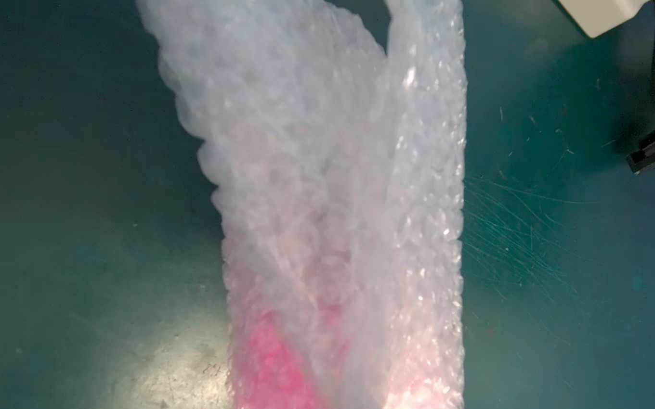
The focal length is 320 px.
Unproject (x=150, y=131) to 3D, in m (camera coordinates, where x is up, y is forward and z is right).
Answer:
(0.028, 0.143, -0.071)

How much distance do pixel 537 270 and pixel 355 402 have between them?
0.560 ft

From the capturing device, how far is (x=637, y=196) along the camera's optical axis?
20.7 centimetres

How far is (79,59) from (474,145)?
18.1 centimetres

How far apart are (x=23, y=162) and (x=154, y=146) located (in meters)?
0.044

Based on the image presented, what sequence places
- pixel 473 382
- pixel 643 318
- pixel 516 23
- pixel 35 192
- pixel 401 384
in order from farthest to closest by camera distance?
pixel 643 318 > pixel 473 382 > pixel 516 23 > pixel 35 192 > pixel 401 384

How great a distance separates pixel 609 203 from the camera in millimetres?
202

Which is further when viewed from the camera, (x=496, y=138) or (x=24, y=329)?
(x=496, y=138)

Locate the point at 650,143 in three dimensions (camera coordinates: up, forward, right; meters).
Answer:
(0.034, 0.169, 0.189)

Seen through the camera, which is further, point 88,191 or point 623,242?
point 623,242

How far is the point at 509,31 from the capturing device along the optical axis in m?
0.171

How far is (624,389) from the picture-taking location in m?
0.231

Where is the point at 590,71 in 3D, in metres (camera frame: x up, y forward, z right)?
(0.077, 0.185, 0.163)

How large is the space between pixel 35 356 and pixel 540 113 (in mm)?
272

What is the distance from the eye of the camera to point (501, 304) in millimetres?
193

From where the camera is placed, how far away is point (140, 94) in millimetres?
141

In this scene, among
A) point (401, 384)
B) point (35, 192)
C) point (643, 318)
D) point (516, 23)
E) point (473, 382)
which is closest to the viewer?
point (401, 384)

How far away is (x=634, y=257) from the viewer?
21.4cm

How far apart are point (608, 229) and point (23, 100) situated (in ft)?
1.053

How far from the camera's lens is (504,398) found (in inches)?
8.02

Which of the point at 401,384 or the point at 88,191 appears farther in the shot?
the point at 88,191

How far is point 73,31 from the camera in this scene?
0.135 m
